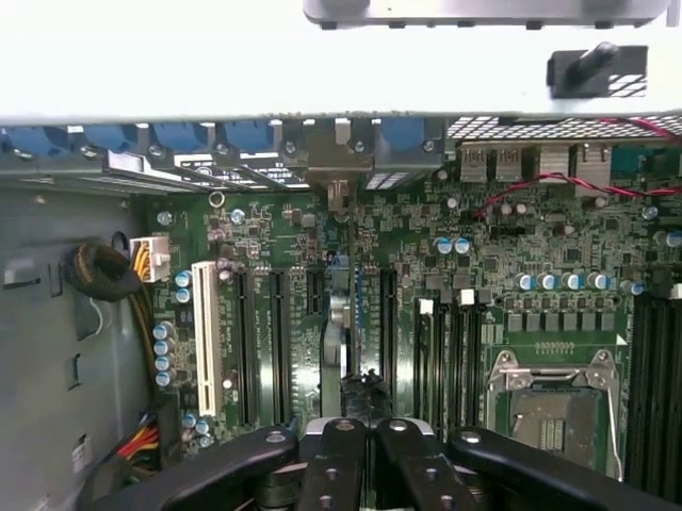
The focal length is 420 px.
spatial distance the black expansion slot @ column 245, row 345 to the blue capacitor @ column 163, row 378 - 5 centimetres
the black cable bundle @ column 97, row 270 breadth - 3 centimetres
